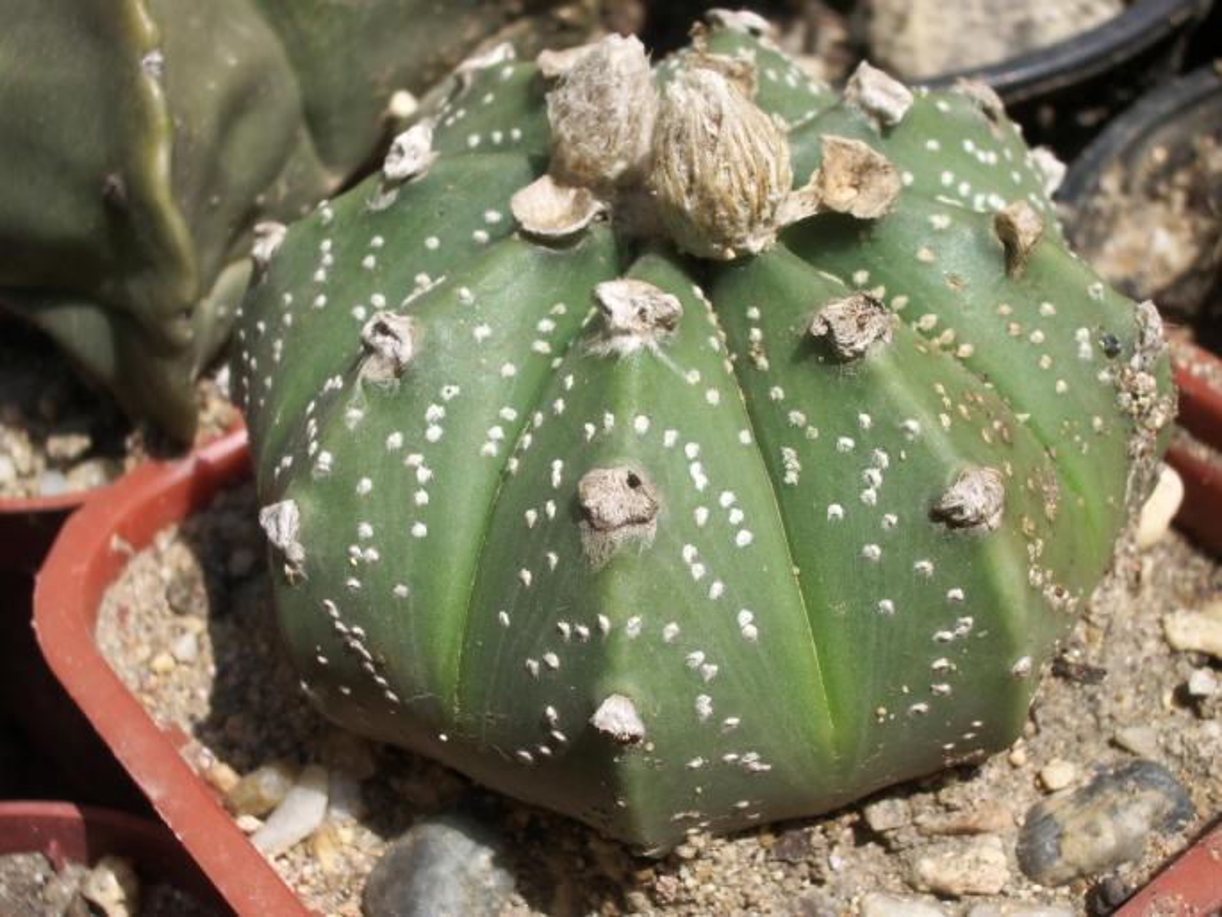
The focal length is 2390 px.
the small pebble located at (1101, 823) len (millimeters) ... 13
